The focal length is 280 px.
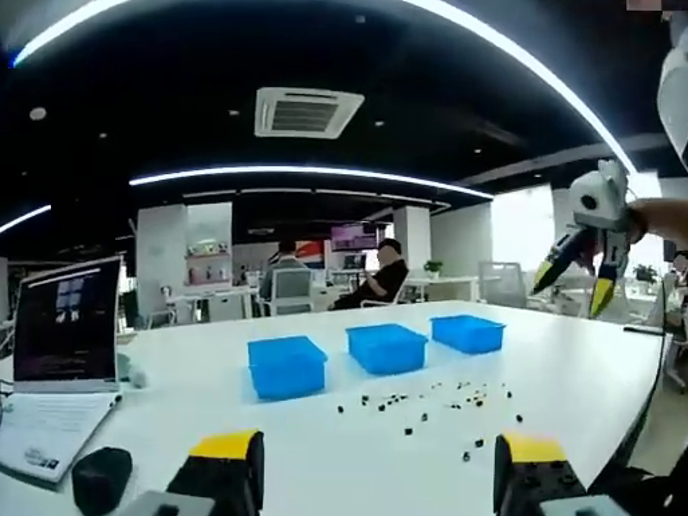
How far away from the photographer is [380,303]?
244.2 cm

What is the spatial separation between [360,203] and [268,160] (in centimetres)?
222.2

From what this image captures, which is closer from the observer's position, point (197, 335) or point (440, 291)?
point (197, 335)

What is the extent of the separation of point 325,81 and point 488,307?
220.6 centimetres

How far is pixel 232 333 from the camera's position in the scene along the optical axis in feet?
2.857

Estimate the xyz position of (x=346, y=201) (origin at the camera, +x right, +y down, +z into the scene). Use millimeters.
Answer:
(40, -1089, 5391)

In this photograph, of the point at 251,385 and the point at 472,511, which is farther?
the point at 251,385

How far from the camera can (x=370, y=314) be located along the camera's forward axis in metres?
1.109

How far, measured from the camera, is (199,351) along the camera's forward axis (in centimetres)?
64.1

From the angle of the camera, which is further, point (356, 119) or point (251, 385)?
point (356, 119)

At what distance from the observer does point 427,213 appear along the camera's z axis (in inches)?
212.58

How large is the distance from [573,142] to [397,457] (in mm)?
4192

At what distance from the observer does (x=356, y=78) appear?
2120mm

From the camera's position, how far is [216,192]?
470.8cm

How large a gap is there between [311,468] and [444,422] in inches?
6.49

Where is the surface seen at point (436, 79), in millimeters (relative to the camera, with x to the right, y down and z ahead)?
(753, -1641, 2073)

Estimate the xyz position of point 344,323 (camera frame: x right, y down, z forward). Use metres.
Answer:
(-0.001, 0.220, 0.931)

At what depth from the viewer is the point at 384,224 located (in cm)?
554.6

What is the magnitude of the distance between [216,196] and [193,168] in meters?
1.411

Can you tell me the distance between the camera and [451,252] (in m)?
5.243

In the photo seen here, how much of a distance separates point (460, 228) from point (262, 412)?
17.710 feet

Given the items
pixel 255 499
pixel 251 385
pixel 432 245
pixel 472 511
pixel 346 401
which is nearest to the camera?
pixel 255 499

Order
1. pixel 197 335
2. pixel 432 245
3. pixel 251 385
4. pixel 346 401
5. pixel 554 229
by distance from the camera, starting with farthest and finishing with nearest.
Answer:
1. pixel 432 245
2. pixel 554 229
3. pixel 197 335
4. pixel 251 385
5. pixel 346 401
